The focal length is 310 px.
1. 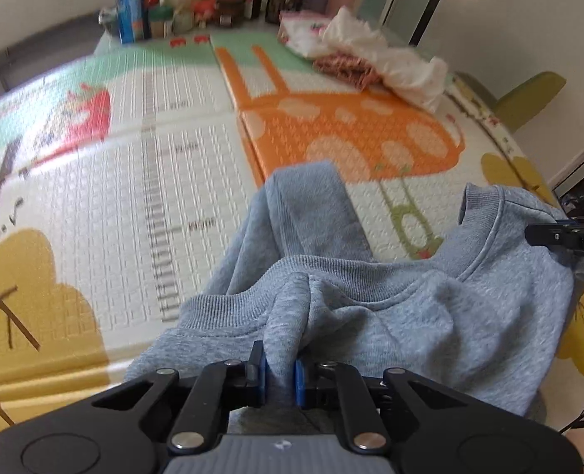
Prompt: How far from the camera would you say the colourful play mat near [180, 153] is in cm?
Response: about 34.7 cm

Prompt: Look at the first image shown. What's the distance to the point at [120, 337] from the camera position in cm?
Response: about 23.7 cm

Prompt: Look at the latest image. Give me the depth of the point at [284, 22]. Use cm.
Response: about 50.0 cm

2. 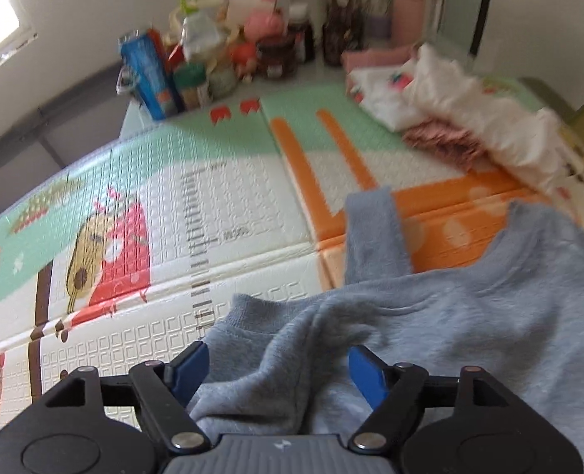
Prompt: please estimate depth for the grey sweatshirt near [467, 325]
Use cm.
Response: about 19.7 cm

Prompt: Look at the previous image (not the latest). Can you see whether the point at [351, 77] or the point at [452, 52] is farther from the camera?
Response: the point at [452, 52]

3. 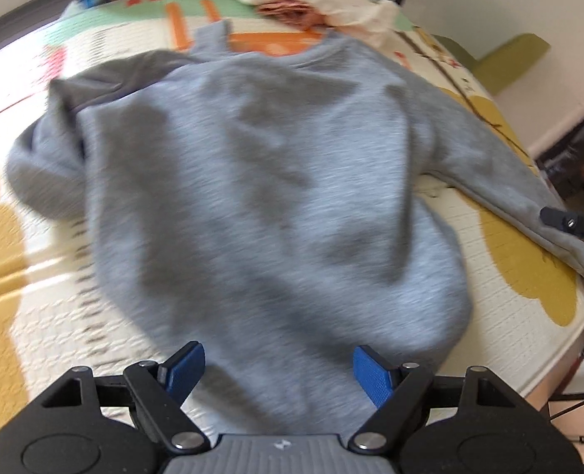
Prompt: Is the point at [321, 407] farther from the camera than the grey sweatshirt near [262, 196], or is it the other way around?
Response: the grey sweatshirt near [262, 196]

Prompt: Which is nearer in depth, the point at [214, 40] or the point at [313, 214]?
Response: the point at [313, 214]

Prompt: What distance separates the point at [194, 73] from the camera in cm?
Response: about 27.7 cm

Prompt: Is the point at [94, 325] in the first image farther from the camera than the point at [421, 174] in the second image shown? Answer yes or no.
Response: no

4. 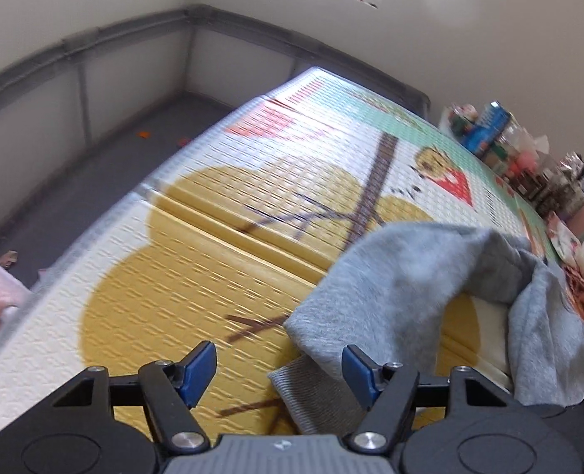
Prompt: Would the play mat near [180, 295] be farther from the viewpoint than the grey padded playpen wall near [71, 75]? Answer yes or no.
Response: no

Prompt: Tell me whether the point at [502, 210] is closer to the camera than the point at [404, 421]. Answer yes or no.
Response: no

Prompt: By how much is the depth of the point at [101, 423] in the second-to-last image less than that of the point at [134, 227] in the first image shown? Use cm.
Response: 23.8 cm

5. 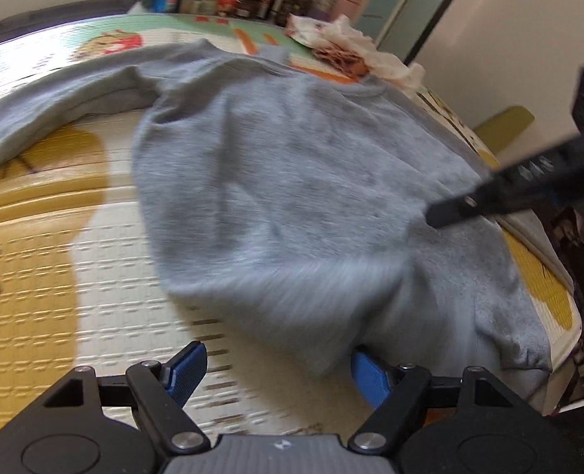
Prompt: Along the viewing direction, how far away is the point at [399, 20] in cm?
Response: about 169.3 cm

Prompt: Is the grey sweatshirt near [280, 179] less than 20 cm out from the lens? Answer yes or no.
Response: no

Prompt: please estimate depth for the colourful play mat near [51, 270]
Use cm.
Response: about 17.1 cm

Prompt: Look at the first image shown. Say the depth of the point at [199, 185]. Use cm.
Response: about 32.6 cm

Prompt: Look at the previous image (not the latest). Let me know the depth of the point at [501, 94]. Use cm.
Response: about 110.7 cm

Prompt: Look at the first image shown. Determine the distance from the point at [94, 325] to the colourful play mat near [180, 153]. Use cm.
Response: about 21.7 cm

